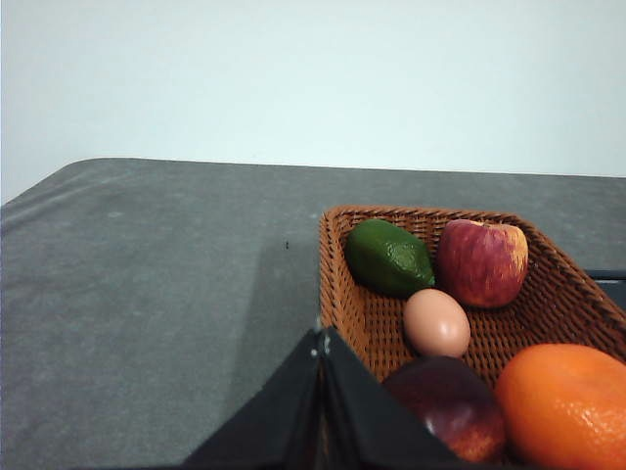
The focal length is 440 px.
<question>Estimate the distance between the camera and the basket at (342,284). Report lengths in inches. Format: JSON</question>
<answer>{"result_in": 12.9}</answer>
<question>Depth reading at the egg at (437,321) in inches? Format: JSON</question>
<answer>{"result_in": 11.7}</answer>
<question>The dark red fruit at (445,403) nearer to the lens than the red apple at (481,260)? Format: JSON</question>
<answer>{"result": true}</answer>
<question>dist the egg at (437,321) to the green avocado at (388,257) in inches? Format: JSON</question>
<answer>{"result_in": 3.1}</answer>
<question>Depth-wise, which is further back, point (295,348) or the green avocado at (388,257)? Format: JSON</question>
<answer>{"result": "green avocado at (388,257)"}</answer>
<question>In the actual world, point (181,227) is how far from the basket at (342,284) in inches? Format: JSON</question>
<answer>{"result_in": 10.4}</answer>
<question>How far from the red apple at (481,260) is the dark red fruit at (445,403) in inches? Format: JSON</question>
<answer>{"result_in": 6.3}</answer>
